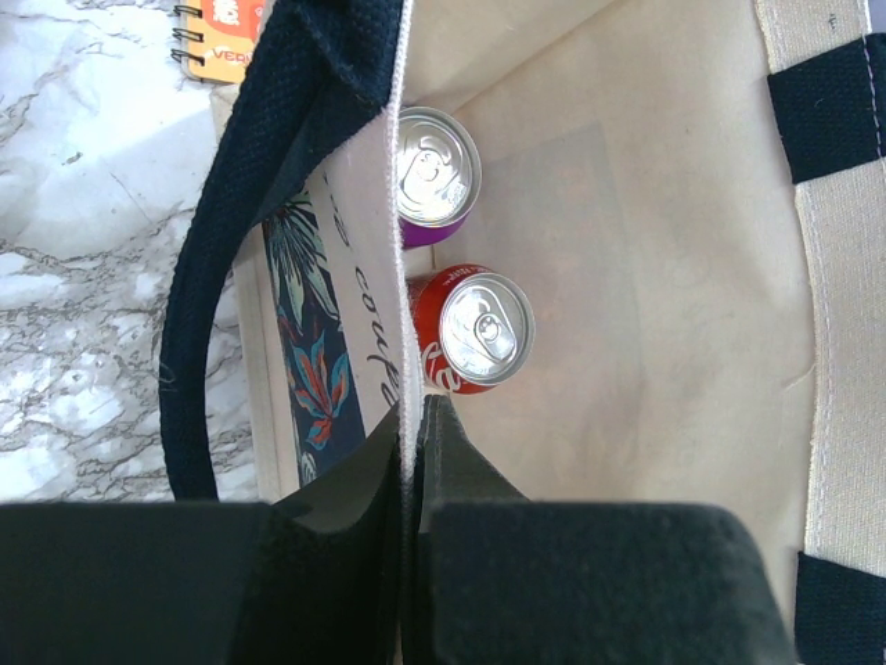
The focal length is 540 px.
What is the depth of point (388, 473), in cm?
9.0
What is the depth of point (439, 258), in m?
0.360
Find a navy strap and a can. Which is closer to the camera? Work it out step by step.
Navy strap: pixel (828, 100), depth: about 17.6 cm
Can: pixel (472, 315), depth: about 25.7 cm
Comparison: 17.6 < 25.7
Closer: navy strap
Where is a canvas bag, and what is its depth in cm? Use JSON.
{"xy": [641, 207], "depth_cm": 24.6}
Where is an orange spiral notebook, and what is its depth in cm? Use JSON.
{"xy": [216, 31], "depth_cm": 29.8}
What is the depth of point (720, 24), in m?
0.189
